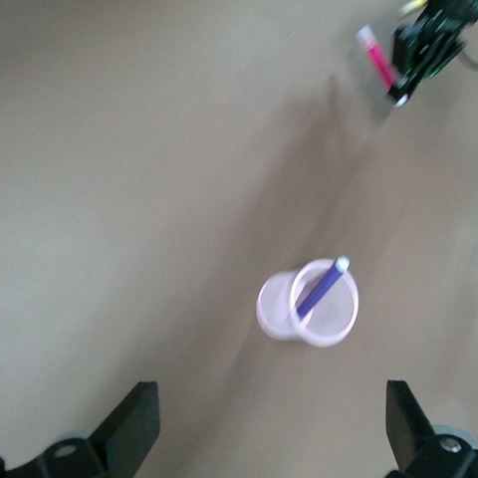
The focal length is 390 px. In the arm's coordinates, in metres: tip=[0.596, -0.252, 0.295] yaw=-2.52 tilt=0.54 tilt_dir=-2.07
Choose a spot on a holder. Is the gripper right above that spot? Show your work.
Holder: pixel (293, 314)
Spot straight below the gripper: (160, 335)
Offset right in the picture: about 0.121 m
Offset up in the picture: about 0.021 m
Picture right, in the arm's axes = (cos(yaw), sin(yaw)) = (cos(-2.52), sin(-2.52)) = (-0.813, -0.582)
Picture up, in the arm's axes = (-sin(yaw), cos(yaw)) = (0.582, -0.813)
Move = offset right * picture right + offset up * picture up = 0.121 * (-0.813, -0.582) + 0.021 * (0.582, -0.813) = (-0.086, -0.087) m
Goal = tip + move = (0.596, -0.252) + (-0.086, -0.087) = (0.510, -0.339) m
Distance to move = sqrt((-0.086)^2 + (-0.087)^2) = 0.122 m
Lined up (within 0.02 m)? 0.122 >= 0.02, so no
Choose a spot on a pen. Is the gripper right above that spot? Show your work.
Pen: pixel (320, 290)
Spot straight below the gripper: (160, 335)
Offset right in the picture: about 0.161 m
Offset up in the picture: about 0.046 m
Picture right, in the arm's axes = (cos(yaw), sin(yaw)) = (cos(-2.52), sin(-2.52)) = (-0.813, -0.582)
Picture up, in the arm's axes = (-sin(yaw), cos(yaw)) = (0.582, -0.813)
Move = offset right * picture right + offset up * picture up = 0.161 * (-0.813, -0.582) + 0.046 * (0.582, -0.813) = (-0.104, -0.131) m
Goal = tip + move = (0.596, -0.252) + (-0.104, -0.131) = (0.492, -0.383) m
Distance to move = sqrt((-0.104)^2 + (-0.131)^2) = 0.167 m
Lined up (within 0.02 m)? 0.167 >= 0.02, so no
